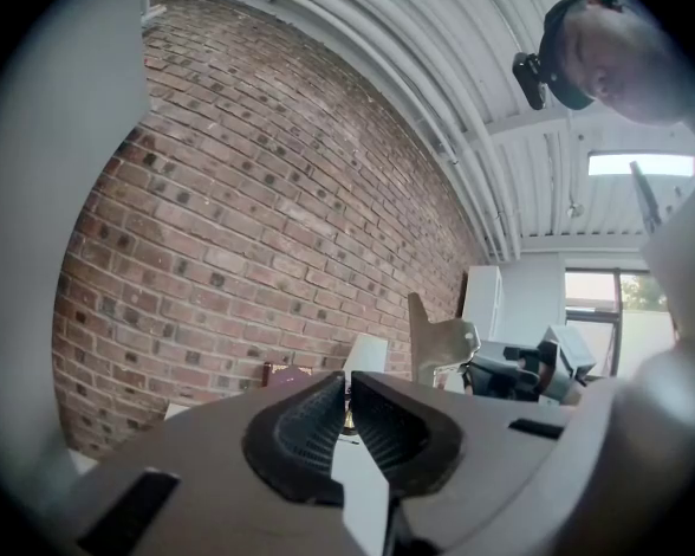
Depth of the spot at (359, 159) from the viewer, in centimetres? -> 73.3
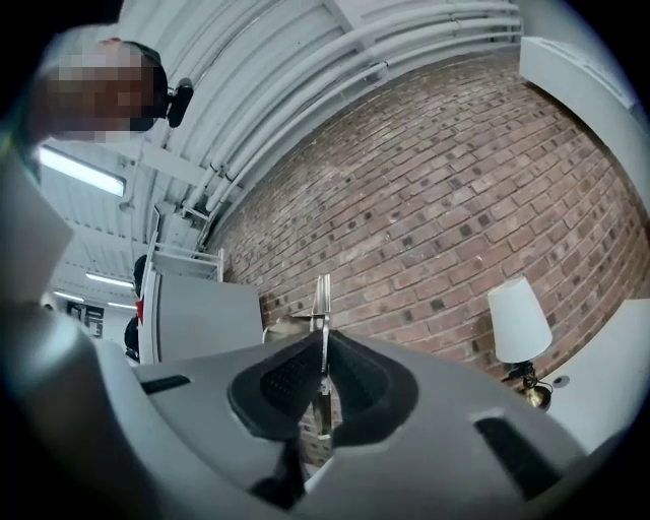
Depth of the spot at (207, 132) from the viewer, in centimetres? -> 98.2
